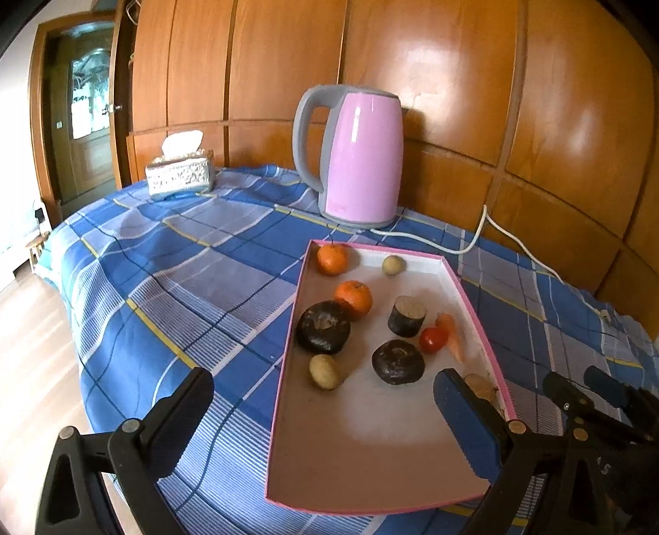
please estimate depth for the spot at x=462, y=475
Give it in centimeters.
around 13.5 centimeters
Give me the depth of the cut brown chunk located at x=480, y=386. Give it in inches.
around 7.0 inches
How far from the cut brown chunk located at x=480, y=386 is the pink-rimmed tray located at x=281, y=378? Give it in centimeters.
around 16.2 centimeters
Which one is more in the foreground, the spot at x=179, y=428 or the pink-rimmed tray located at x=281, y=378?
the spot at x=179, y=428
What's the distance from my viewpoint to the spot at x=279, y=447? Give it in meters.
around 0.152 meters
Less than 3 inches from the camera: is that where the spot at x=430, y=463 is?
no
